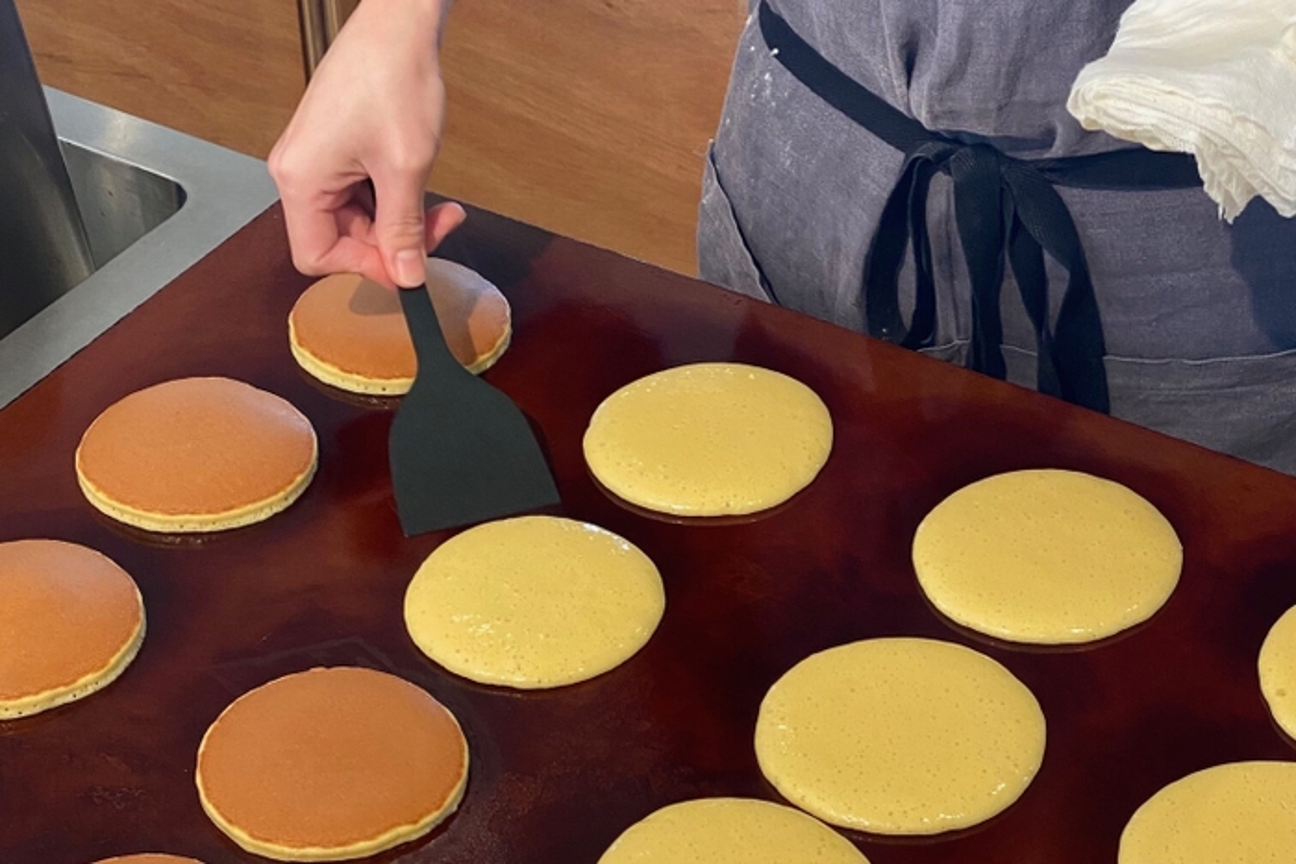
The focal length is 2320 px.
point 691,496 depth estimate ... 1.057 m.
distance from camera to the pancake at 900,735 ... 0.967 m.
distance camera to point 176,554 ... 1.031 m.
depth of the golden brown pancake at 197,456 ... 1.061 m.
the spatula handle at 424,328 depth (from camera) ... 1.077 m.
